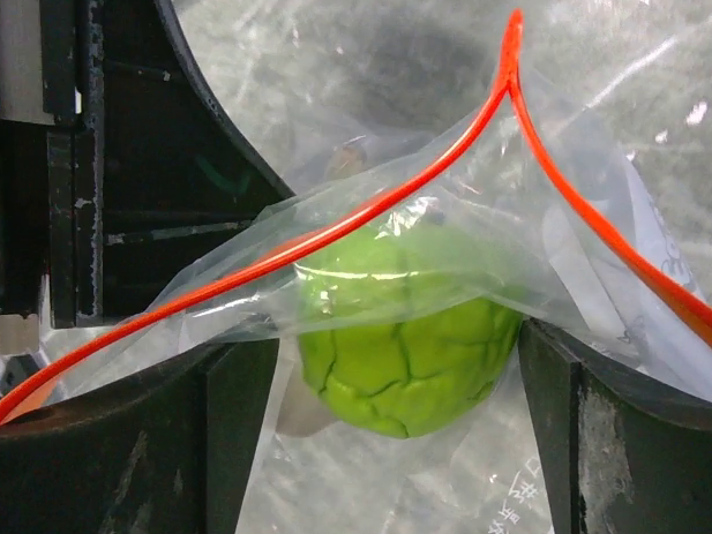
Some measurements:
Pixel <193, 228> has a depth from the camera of 5.5 in.
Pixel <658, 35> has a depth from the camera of 5.5 in.
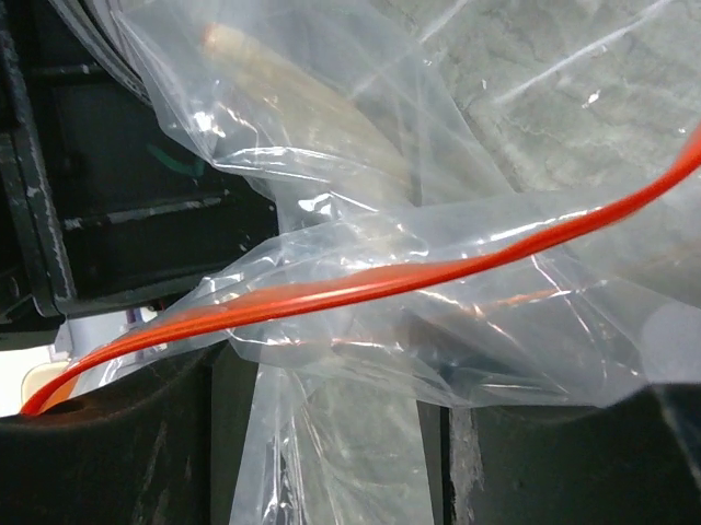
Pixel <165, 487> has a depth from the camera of 2.8 in.
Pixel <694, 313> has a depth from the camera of 3.7 in.
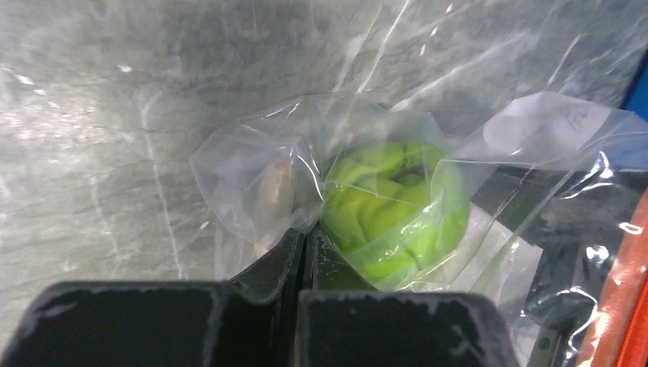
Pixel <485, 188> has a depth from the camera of 6.3 in.
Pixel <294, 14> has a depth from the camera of 4.6 in.
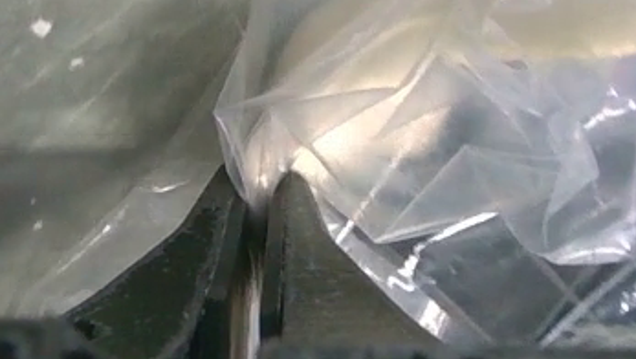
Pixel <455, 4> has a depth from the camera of 6.1 in.
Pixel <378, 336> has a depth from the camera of 3.0 in.
